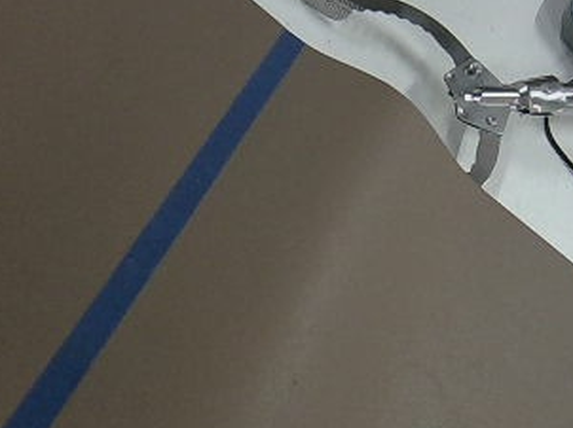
Q: Please verify whether the lens is less than 20 cm from the spot at pixel (378,118). Write 1 for yes and 0 for no.
A: 0
Q: Quick check: how far is the spot at pixel (332,237) from the spot at pixel (378,118)? In cm, please. Answer in a sentence.
A: That's roughly 6.3 cm.
Q: Say whether the spot at pixel (405,154) is located less than 70 cm from the camera that shot this. Write 1 for yes and 0 for no.
A: 1
Q: What distance is there between the spot at pixel (131,97) and the spot at pixel (298,425)? In cm, please. Tell me briefly.
A: Just about 12.3 cm.
Q: How far from the camera would you say the spot at pixel (131,97) is? In cm, please. Tell me briefly.
A: Roughly 30.5 cm.
Q: Given 30 cm, is the spot at pixel (499,135) nearer the camera than that? Write 1 for yes and 0 for no.
A: 0
Q: The spot at pixel (499,135) and the spot at pixel (405,154): distance? In cm, please. Tell me briefly.
A: Best guess: 19.0 cm.
Q: Need depth of the spot at pixel (332,237) from the camera. In cm, please. Answer in a sentence.
A: The camera is 32.1 cm from the spot at pixel (332,237).
